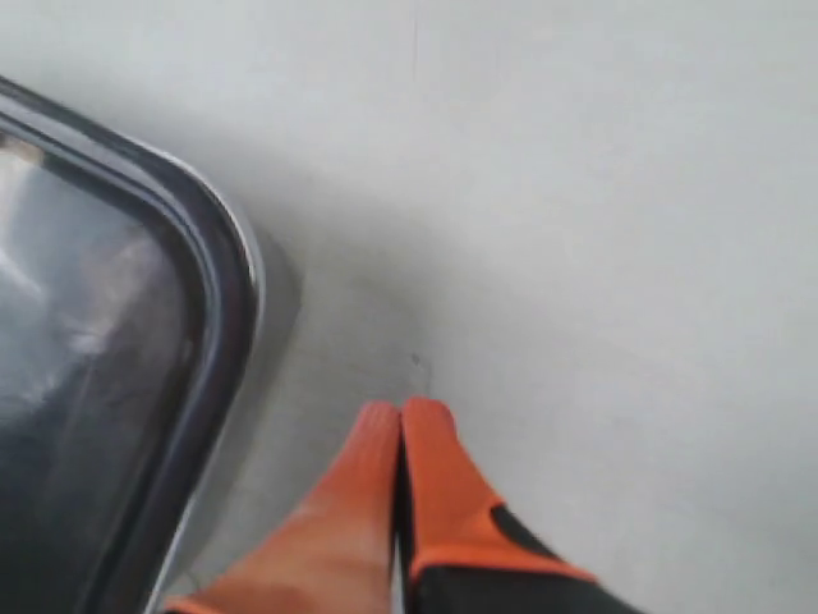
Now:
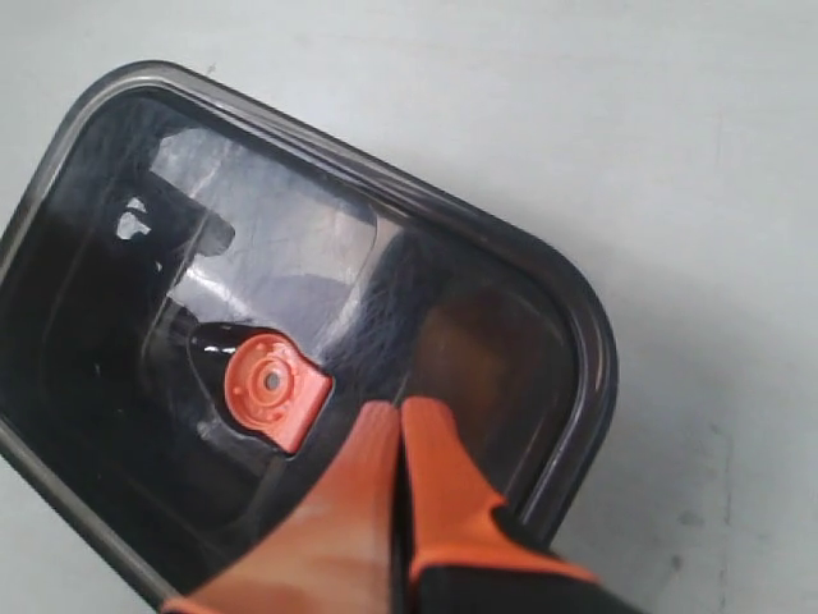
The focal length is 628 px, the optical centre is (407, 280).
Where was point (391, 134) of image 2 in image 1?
[97, 68]
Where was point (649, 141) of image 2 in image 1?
[363, 75]
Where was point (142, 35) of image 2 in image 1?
out of view
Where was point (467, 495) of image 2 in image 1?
on the gripper
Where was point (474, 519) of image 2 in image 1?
on the gripper
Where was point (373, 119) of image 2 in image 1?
[76, 51]
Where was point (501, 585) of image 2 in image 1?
on the gripper
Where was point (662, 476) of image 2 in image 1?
hidden
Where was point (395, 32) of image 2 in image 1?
out of view
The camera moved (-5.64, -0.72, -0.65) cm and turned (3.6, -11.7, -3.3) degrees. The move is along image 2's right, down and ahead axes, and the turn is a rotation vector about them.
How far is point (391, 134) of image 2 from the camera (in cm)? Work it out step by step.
Match in image 1: (97, 68)
Lens distortion: small
With the camera's turn undone = (97, 68) rotated by (-3.6, 11.7, 3.3) degrees = (258, 112)
Shift in x = 258 - 391 = -133 px
Pixels from centre = 258 - 407 = -149 px
Depth = (focal length × move right - pixels from centre × move ahead) / shift = (628 × (-5.64) - (-149) × (-0.65)) / (-133) = (-3541.92 - 96.85) / (-133) = -3638.77 / (-133) = 27.4 cm
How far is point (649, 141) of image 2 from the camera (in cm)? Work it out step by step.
Match in image 1: (363, 75)
Lens distortion: small
With the camera's turn undone = (363, 75) rotated by (-3.6, 11.7, 3.3) degrees = (502, 118)
Shift in x = 502 - 649 = -147 px
Pixels from centre = 502 - 407 = 95 px
Depth = (focal length × move right - pixels from centre × move ahead) / shift = (628 × (-5.64) - 95 × (-0.65)) / (-147) = (-3541.92 - (-61.75)) / (-147) = -3480.17 / (-147) = 23.7 cm
